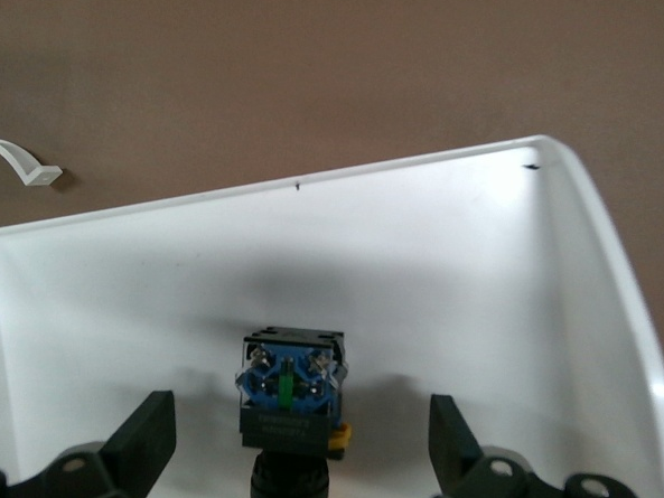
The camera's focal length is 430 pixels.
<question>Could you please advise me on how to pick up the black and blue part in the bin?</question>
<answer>Please grip it gently by the sides of its black housing.</answer>
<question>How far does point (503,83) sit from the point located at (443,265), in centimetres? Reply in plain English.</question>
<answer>About 24.8 centimetres.</answer>
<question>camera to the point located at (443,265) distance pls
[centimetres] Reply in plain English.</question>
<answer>Close to 17.6 centimetres.</answer>
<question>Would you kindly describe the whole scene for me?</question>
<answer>A white bin with a rounded corner rests against a plain brown surface, and a black and blue electrical-looking part lies inside it. Black gripper fingers reach in from the lower left and lower right. Part of a curved white object is visible at the left edge, outside the bin.</answer>
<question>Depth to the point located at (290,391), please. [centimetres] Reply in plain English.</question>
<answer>Roughly 14.9 centimetres.</answer>
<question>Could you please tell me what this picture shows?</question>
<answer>It shows a small black and blue component with green and yellow parts sitting in a white bin, with two black gripper fingers on either side of it.</answer>
